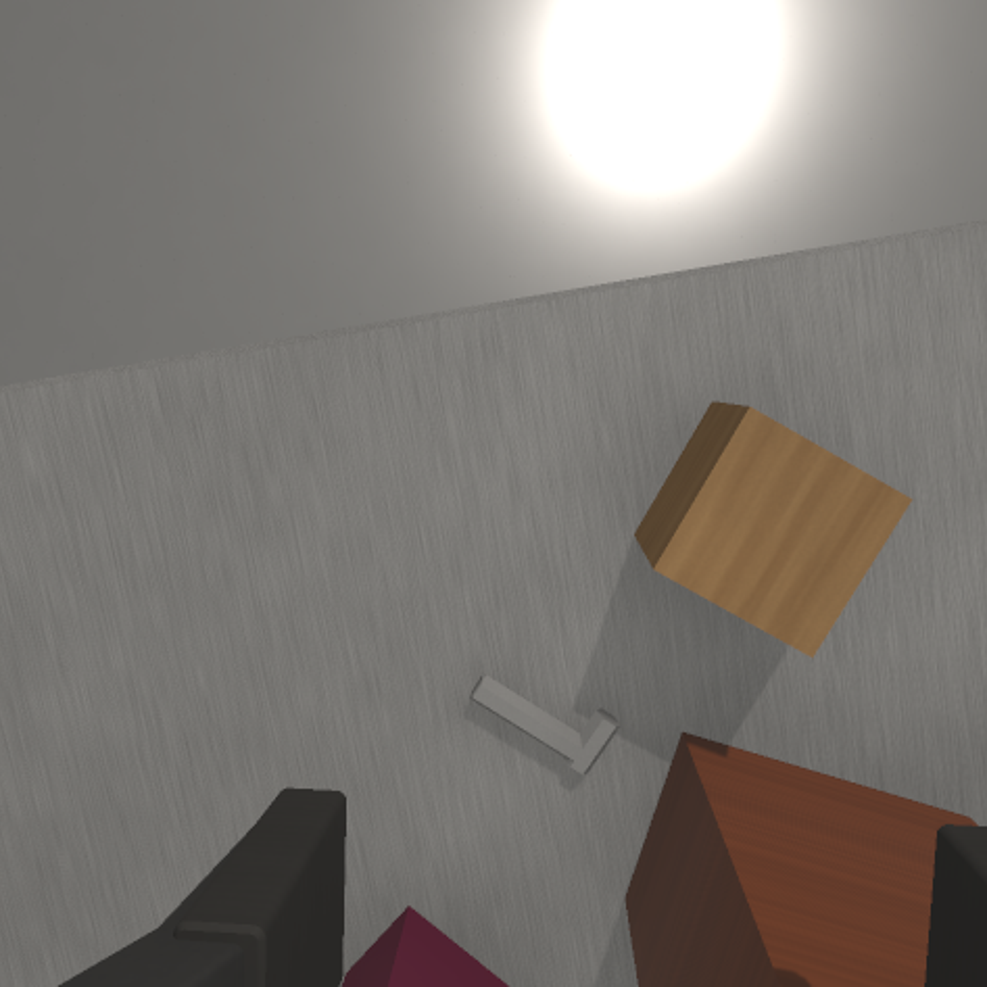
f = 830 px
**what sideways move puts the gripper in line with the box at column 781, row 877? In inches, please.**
Should be 1.3 inches right.

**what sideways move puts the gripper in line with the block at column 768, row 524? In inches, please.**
Should be 1.3 inches right.

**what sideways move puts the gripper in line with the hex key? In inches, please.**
Should be 0.5 inches left.

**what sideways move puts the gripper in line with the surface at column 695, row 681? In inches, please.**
Should be 1.0 inches right.

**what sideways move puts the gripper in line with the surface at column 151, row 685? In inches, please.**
Should be 4.6 inches left.

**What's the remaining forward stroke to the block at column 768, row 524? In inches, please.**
Around 3.1 inches to go.

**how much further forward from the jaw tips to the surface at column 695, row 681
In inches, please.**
I'd say 4.7 inches.

